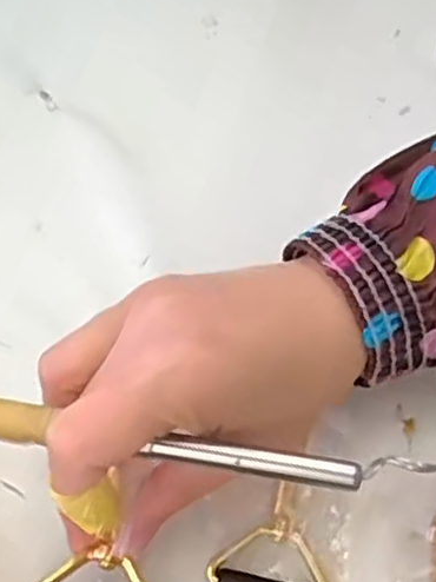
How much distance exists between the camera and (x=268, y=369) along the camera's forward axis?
24.4 cm

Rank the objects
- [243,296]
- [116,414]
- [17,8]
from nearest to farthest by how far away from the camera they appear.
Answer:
[116,414]
[243,296]
[17,8]

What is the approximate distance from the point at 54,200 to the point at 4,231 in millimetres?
27

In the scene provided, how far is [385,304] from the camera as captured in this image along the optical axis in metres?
0.260

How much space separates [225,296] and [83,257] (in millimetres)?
121

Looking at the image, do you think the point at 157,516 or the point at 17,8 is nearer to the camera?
the point at 157,516

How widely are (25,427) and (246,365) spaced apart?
0.070m

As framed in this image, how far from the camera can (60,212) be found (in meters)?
0.368

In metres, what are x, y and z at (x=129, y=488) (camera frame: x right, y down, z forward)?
(-0.029, 0.065, 0.264)

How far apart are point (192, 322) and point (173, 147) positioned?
18.2 cm

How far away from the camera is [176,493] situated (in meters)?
0.267

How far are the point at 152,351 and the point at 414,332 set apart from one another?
9.3cm

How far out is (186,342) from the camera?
23.4 centimetres

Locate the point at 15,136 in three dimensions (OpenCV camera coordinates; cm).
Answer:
(-10.5, -8.1, 39.8)

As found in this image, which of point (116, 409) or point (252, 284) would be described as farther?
point (252, 284)

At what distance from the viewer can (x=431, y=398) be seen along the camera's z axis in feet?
0.993

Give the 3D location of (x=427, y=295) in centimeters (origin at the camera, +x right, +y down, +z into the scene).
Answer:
(7.3, 0.1, 26.1)

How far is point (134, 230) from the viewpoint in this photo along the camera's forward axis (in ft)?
1.195

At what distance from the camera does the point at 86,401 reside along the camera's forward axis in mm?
230

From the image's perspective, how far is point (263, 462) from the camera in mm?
241

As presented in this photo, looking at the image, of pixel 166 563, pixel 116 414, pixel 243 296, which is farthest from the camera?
pixel 166 563

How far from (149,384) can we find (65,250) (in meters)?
0.145

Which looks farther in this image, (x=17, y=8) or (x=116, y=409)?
(x=17, y=8)
